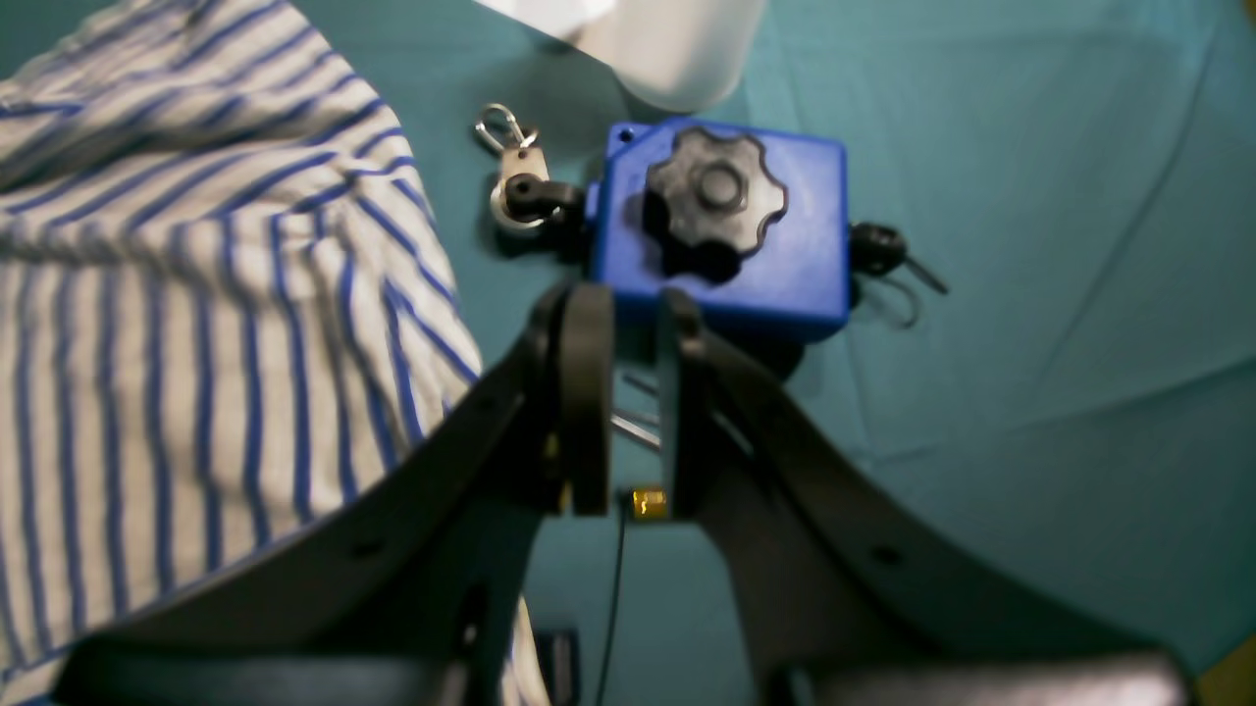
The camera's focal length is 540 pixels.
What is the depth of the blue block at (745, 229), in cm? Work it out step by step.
Physical size ≈ 12.3 cm
Edges: (591, 212), (846, 241)
Size in the image = sqrt((846 - 591)^2 + (241 - 212)^2) = 257 px
Distance from the camera = focal length * physical size / size in the image = 540 * 12.3 / 257 = 25.8 cm
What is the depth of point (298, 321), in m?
0.247
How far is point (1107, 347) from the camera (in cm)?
32.6
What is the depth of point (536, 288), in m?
0.270
